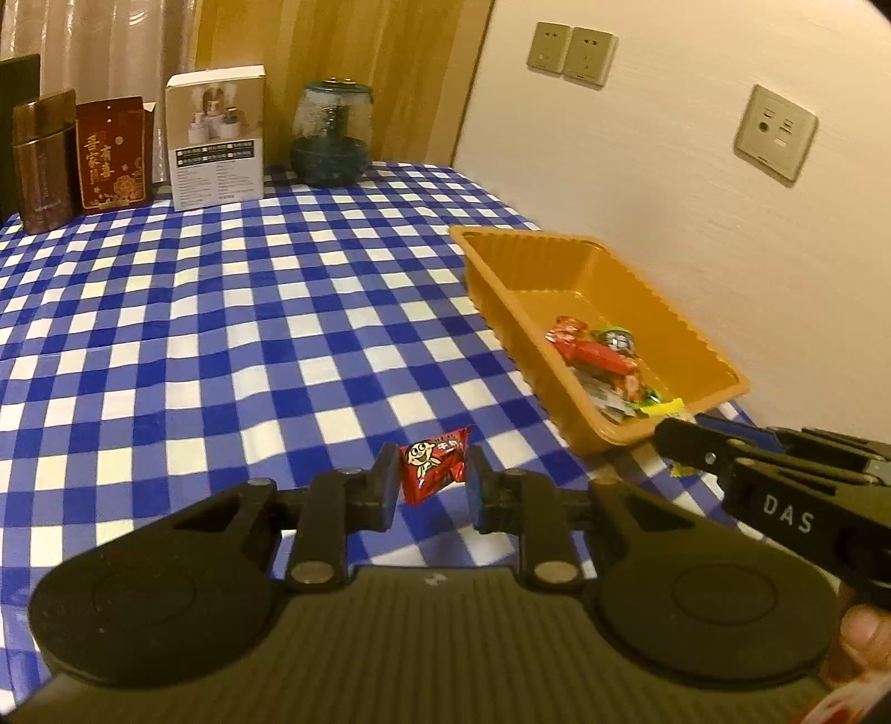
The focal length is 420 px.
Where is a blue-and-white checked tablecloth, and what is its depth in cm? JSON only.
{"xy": [223, 334], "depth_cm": 32.4}
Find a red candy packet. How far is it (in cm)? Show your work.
Pixel: (435, 465)
Opposite edges: (429, 439), (445, 487)
Span in the image = √((445 − 429)² + (487 − 439)²) = 51 px
True span ≈ 2.0 cm
Distance = focal length × true span / span in the image = 420 × 2.0 / 51 = 16.5 cm
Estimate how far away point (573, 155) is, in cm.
54.4
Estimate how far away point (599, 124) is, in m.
0.489
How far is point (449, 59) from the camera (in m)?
0.634
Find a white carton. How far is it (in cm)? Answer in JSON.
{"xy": [218, 142], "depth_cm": 44.4}
